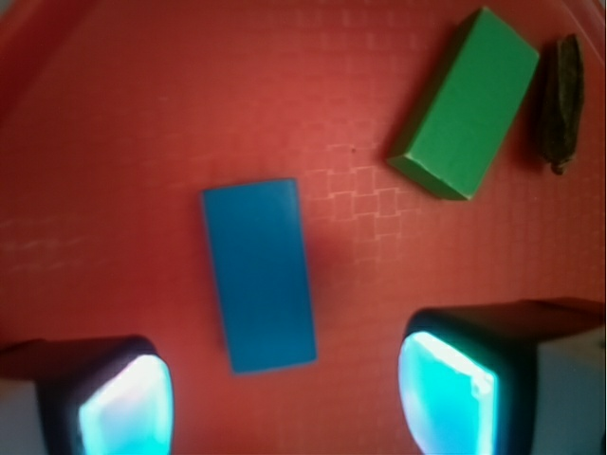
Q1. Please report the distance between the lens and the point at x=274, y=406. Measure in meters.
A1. roughly 0.12 meters

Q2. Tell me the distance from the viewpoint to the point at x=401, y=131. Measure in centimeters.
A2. roughly 11 centimeters

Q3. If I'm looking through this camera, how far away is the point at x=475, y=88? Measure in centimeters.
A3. roughly 10 centimeters

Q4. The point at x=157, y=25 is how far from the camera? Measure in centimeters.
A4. roughly 10 centimeters

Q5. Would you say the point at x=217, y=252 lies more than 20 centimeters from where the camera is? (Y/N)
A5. N

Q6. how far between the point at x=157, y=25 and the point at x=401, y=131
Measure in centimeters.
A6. roughly 9 centimeters

